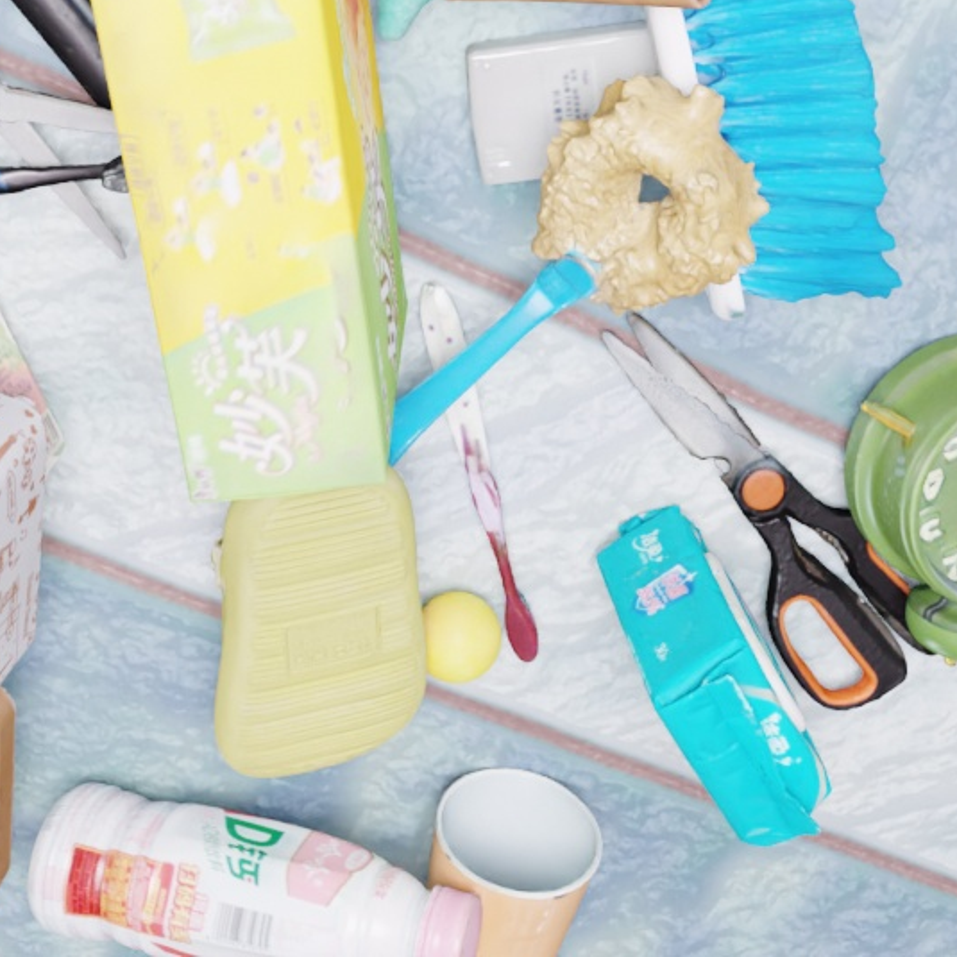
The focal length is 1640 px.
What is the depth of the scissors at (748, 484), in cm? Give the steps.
Edges: (638, 313), (859, 706)
Actual size across the line of sight ≈ 20.0 cm
Apparent size = √((859 - 638)² + (706 - 313)²) = 451 px
Distance from the camera = focal length · actual size / apparent size = 1640 · 20.0 / 451 = 72.7 cm
